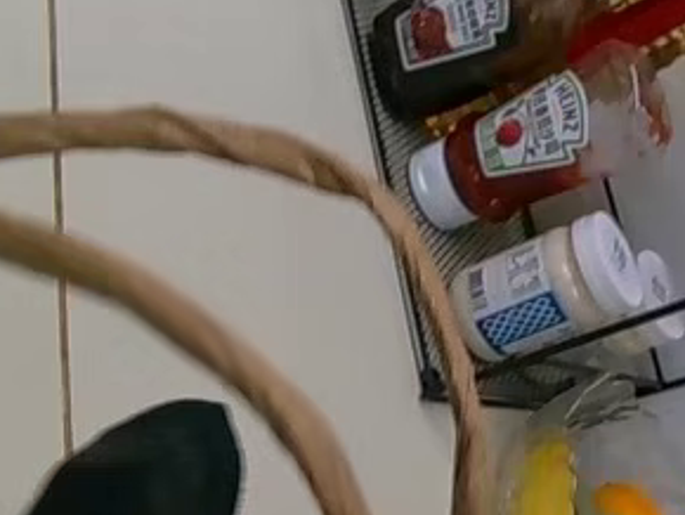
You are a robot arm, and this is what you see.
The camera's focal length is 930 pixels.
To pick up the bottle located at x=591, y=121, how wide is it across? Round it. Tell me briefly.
Maybe 6 cm.
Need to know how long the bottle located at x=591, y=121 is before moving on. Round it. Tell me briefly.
15 cm.
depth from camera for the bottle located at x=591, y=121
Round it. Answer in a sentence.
The depth is 48 cm.
